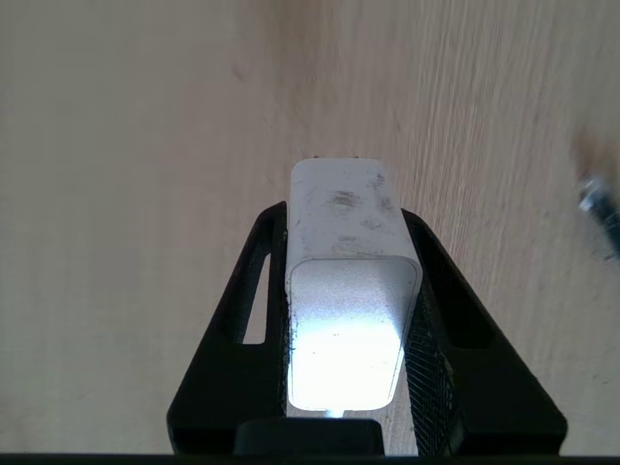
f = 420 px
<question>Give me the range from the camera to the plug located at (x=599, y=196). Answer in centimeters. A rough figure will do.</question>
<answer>19 cm.</answer>
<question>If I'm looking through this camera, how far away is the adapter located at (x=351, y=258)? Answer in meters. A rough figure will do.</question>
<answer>0.09 m.</answer>
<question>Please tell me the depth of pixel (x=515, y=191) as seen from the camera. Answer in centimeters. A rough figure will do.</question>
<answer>19 cm.</answer>
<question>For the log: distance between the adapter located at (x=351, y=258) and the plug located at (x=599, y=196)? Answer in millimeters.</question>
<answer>162 mm.</answer>
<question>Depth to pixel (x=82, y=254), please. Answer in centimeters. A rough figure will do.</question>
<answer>19 cm.</answer>
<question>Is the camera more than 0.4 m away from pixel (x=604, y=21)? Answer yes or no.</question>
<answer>No.</answer>
